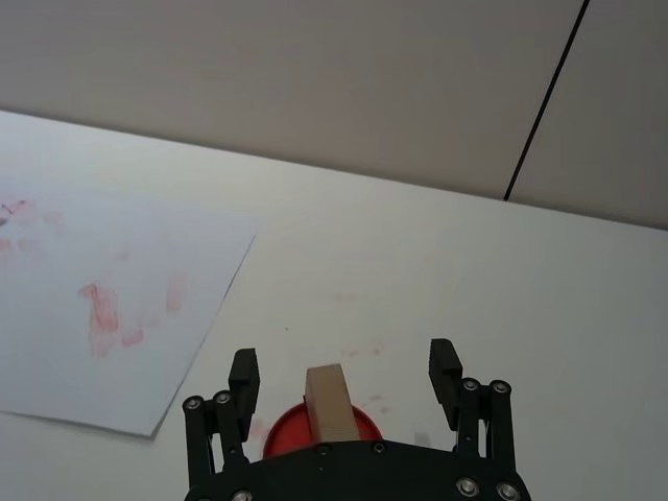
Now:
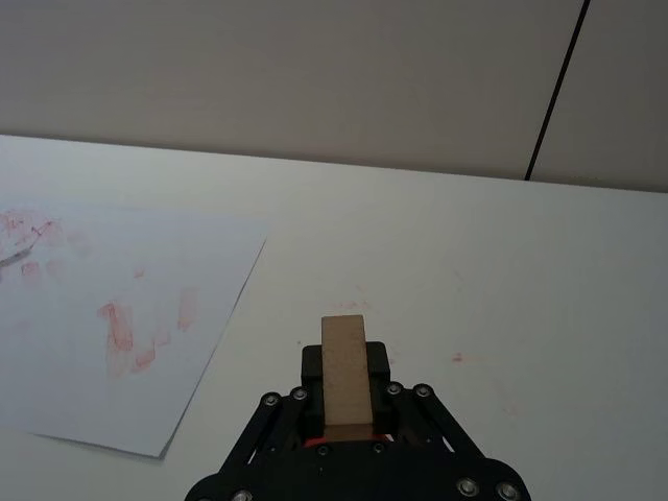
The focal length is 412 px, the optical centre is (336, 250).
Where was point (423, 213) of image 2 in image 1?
[409, 217]
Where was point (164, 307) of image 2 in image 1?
[152, 290]
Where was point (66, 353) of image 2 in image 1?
[43, 332]
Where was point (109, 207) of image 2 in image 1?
[92, 189]
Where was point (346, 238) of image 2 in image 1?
[336, 235]
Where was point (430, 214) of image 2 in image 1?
[415, 218]
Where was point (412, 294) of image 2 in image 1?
[401, 290]
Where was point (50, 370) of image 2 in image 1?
[24, 348]
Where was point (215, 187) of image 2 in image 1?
[205, 178]
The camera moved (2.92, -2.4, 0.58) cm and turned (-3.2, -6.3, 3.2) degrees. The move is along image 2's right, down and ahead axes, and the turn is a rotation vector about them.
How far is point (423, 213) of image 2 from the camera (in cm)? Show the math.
In image 1: (409, 217)
Lens distortion: small
Corrected for the turn = (409, 217) rotated by (3.2, 6.3, -3.2) degrees = (455, 187)
Disparity in x = 455 - 423 = 32 px
Pixels from centre = 455 - 336 = 119 px
Depth = (focal length · move right - pixels from centre · move ahead) / disparity = (412 · 2.92 - 119 · 0.58) / 32 = (1203.04 - 69.02) / 32 = 1134.02 / 32 = 35.4 cm
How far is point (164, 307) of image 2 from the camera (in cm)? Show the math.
In image 1: (152, 290)
Lens distortion: small
Corrected for the turn = (152, 290) rotated by (3.2, 6.3, -3.2) degrees = (206, 274)
Disparity in x = 206 - 164 = 42 px
Pixels from centre = 206 - 336 = -130 px
Depth = (focal length · move right - pixels from centre · move ahead) / disparity = (412 · 2.92 - (-130) · 0.58) / 42 = (1203.04 - (-75.4)) / 42 = 1278.44 / 42 = 30.4 cm
